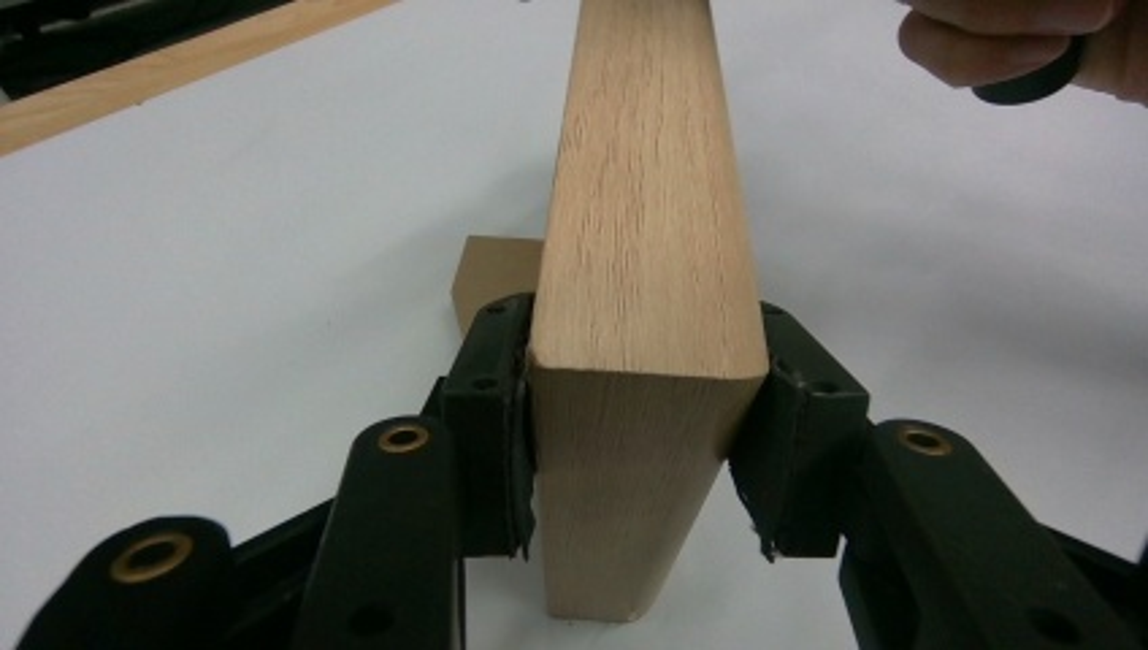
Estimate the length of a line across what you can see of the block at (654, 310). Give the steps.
True span ≈ 3.1 cm
Opposite edges: (534, 310), (759, 310)
Apparent span = 759 - 534 = 225 px
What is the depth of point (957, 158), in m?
0.295
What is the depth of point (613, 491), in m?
0.093
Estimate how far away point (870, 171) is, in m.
0.286
